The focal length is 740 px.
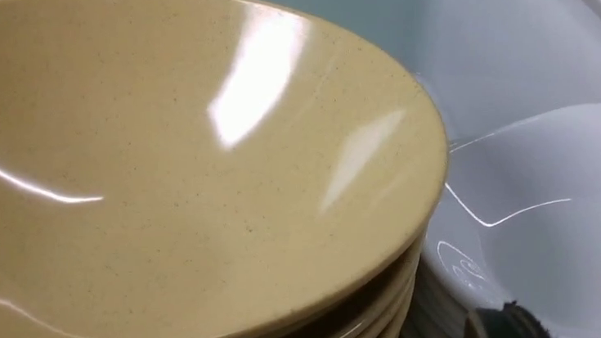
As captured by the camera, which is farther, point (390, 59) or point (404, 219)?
point (390, 59)

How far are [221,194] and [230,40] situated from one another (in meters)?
0.070

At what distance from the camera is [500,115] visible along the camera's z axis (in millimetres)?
487

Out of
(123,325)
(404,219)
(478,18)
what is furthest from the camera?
(478,18)

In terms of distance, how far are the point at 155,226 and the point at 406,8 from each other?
369mm

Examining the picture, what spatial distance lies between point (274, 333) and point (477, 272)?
11.2 cm

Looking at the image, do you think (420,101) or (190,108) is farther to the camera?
(190,108)

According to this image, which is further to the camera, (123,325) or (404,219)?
(123,325)

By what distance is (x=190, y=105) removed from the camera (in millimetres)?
336

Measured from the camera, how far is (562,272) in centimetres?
28.7

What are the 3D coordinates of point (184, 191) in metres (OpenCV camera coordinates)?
(-0.051, 0.010, 0.326)

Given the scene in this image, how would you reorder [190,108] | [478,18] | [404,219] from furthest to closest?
[478,18], [190,108], [404,219]

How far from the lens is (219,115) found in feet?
1.094

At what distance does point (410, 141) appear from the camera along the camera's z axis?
256mm

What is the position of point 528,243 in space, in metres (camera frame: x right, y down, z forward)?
(0.091, 0.030, 0.295)

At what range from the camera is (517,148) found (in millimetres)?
313

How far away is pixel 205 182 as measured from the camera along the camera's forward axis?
326 millimetres

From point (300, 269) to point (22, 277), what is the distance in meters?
0.107

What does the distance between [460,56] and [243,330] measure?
430mm

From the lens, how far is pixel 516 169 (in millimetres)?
311

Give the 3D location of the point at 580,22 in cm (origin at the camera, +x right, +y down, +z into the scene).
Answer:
(15.3, -8.0, 40.8)

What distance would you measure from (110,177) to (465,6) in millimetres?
326

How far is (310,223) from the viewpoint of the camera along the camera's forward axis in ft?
0.957
